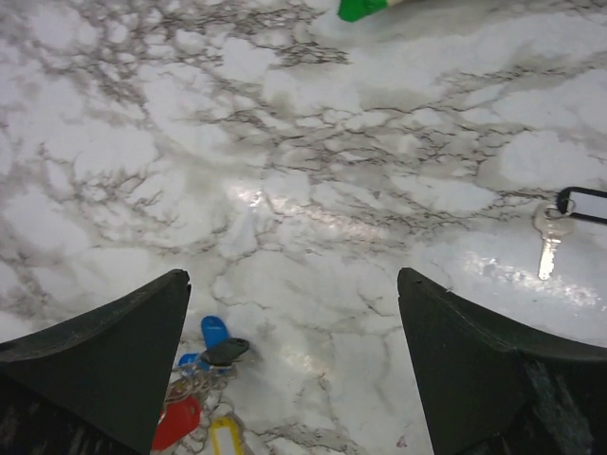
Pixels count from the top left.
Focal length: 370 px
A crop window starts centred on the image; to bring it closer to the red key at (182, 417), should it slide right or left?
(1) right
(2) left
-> 2
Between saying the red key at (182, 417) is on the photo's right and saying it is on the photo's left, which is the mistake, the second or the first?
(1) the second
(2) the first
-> 2
